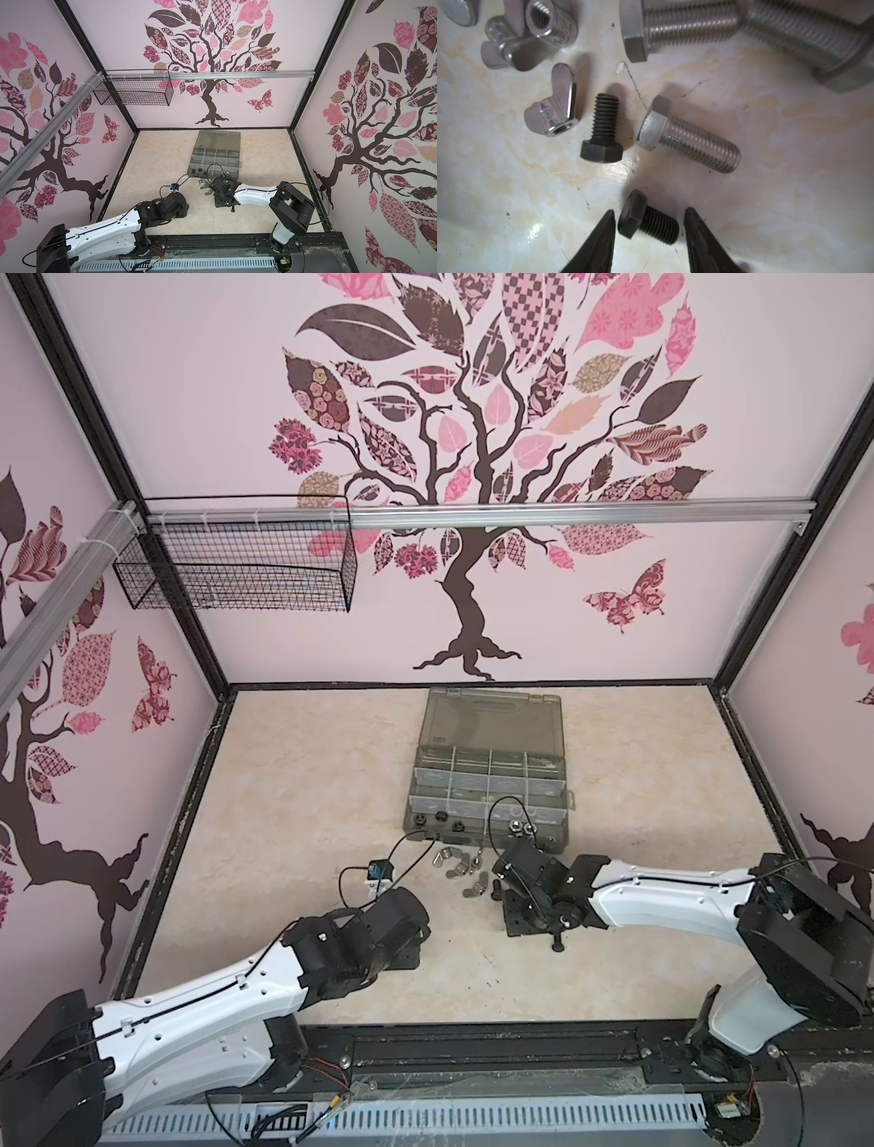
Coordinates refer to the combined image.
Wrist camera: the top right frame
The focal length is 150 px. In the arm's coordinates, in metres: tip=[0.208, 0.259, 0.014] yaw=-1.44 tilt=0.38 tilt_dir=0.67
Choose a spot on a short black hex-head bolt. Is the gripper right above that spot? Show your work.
Short black hex-head bolt: pixel (649, 225)
Going straight down, the gripper lands at: (652, 220)
Error right in the picture ≈ -0.001 m
Error up in the picture ≈ 0.000 m
Picture right, in the arm's axes = (cos(yaw), sin(yaw)) = (cos(-1.44), sin(-1.44)) = (0.130, -0.991)
Picture up, in the arm's axes = (-sin(yaw), cos(yaw)) = (0.991, 0.130)
Move = error right · picture right + error up · picture up = -0.001 · (0.130, -0.991) + 0.000 · (0.991, 0.130) = (0.000, 0.001) m
Target = tip + move = (0.208, 0.259) + (0.000, 0.001) = (0.208, 0.260) m
Distance to move = √(0.000² + 0.001²) = 0.001 m
Lined up (within 0.02 m)? 0.001 < 0.02, so yes
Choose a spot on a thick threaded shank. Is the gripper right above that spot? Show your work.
Thick threaded shank: pixel (690, 141)
Going straight down, the gripper lands at: (652, 220)
Error right in the picture ≈ 0.021 m
Error up in the picture ≈ 0.050 m
Picture right, in the arm's axes = (cos(yaw), sin(yaw)) = (cos(-1.44), sin(-1.44)) = (0.130, -0.991)
Picture up, in the arm's axes = (-sin(yaw), cos(yaw)) = (0.991, 0.130)
Move = error right · picture right + error up · picture up = 0.021 · (0.130, -0.991) + 0.050 · (0.991, 0.130) = (0.052, -0.014) m
Target = tip + move = (0.208, 0.259) + (0.052, -0.014) = (0.260, 0.245) m
Distance to move = √(0.052² + (-0.014)²) = 0.054 m
Lined up (within 0.02 m)? 0.054 ≥ 0.02, so no
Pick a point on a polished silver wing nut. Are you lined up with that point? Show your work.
Polished silver wing nut: pixel (552, 113)
Going straight down, the gripper lands at: (652, 220)
Error right in the picture ≈ -0.053 m
Error up in the picture ≈ 0.061 m
Picture right, in the arm's axes = (cos(yaw), sin(yaw)) = (cos(-1.44), sin(-1.44)) = (0.130, -0.991)
Picture up, in the arm's axes = (-sin(yaw), cos(yaw)) = (0.991, 0.130)
Move = error right · picture right + error up · picture up = -0.053 · (0.130, -0.991) + 0.061 · (0.991, 0.130) = (0.054, 0.060) m
Target = tip + move = (0.208, 0.259) + (0.054, 0.060) = (0.262, 0.319) m
Distance to move = √(0.054² + 0.060²) = 0.081 m
Lined up (within 0.02 m)? 0.081 ≥ 0.02, so no
